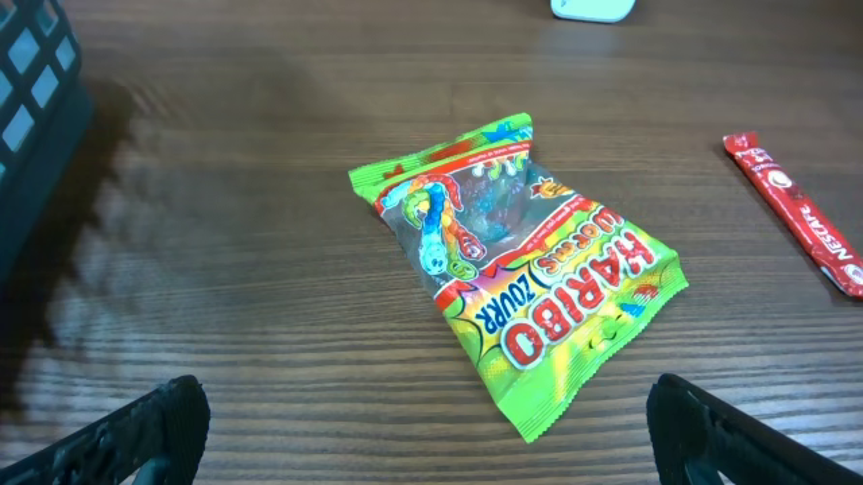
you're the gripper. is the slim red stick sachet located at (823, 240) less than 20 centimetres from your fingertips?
Nope
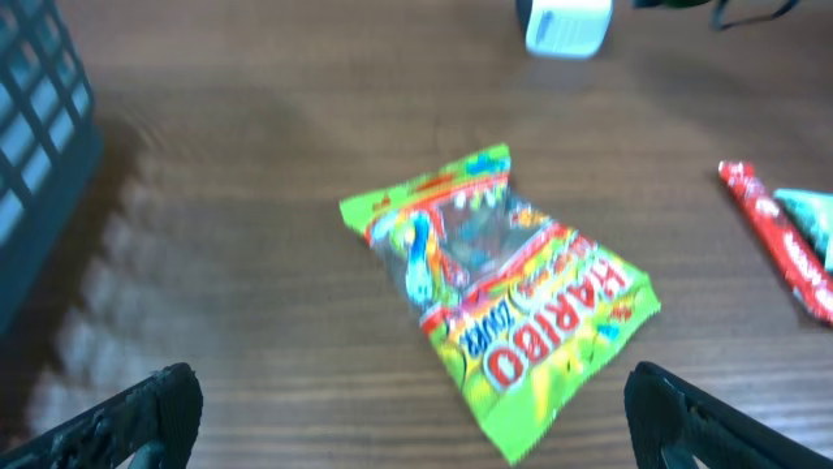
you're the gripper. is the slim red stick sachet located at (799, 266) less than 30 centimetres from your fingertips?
Nope
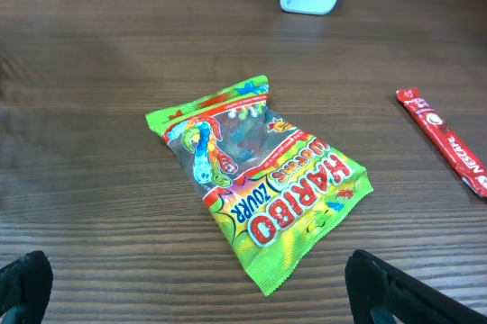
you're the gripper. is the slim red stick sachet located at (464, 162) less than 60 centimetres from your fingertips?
Yep
